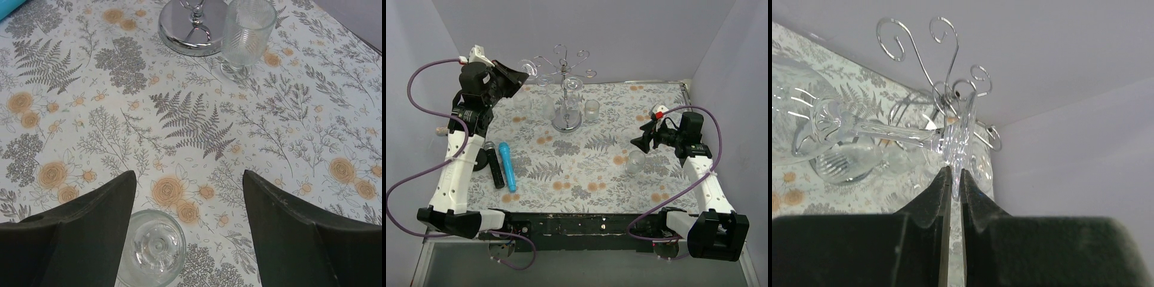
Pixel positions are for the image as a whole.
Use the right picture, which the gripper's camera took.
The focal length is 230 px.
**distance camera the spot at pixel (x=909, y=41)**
Close to 58.3 centimetres.

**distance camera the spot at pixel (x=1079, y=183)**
The spot at pixel (x=1079, y=183) sits about 77.5 centimetres away.

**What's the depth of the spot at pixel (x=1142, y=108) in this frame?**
I'd estimate 72.0 centimetres.

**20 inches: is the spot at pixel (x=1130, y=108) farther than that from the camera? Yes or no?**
Yes

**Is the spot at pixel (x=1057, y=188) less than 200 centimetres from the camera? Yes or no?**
Yes

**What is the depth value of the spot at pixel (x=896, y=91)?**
Roughly 69.4 centimetres from the viewpoint.

